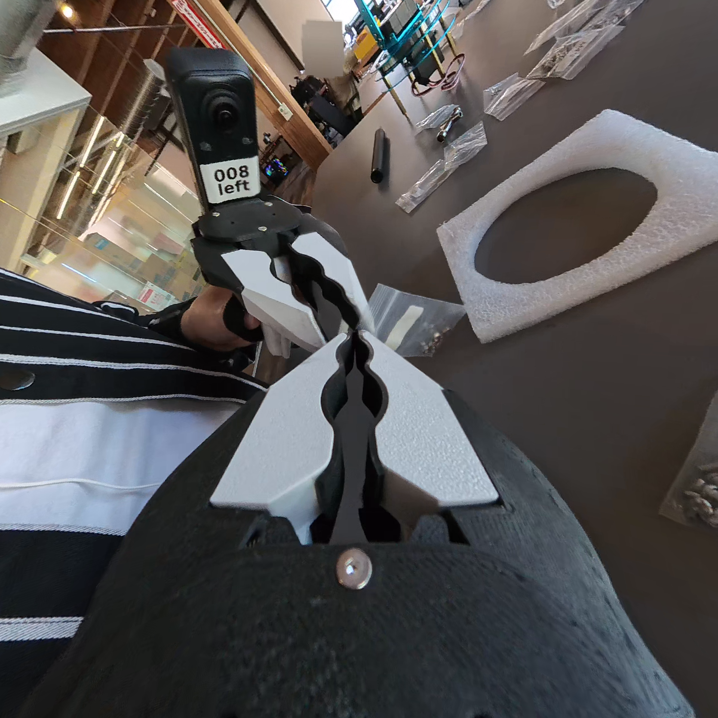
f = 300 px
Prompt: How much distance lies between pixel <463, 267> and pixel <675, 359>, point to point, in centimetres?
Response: 11.4 centimetres

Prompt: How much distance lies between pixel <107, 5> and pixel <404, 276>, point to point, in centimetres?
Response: 618.9 centimetres

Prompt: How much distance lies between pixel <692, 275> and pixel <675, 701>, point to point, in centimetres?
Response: 14.7 centimetres

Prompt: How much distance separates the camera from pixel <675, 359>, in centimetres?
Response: 11.2 centimetres

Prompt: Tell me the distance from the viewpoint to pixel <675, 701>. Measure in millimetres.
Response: 40 millimetres

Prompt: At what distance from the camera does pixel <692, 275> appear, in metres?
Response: 0.122 metres

